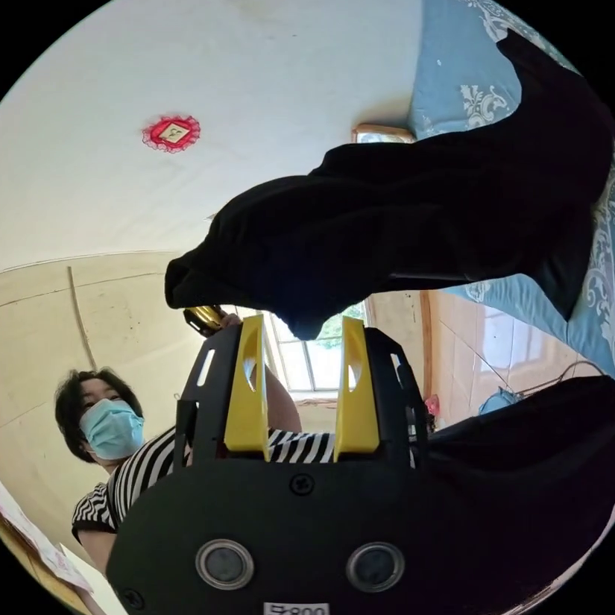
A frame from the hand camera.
As the crow flies, the surface at column 376, row 471 to the surface at column 278, row 470 is 1 inch.
The surface at column 365, row 470 has a depth from the camera of 2 inches.
As the crow flies, the surface at column 250, row 489 to the surface at column 341, row 496 is 1 inch.
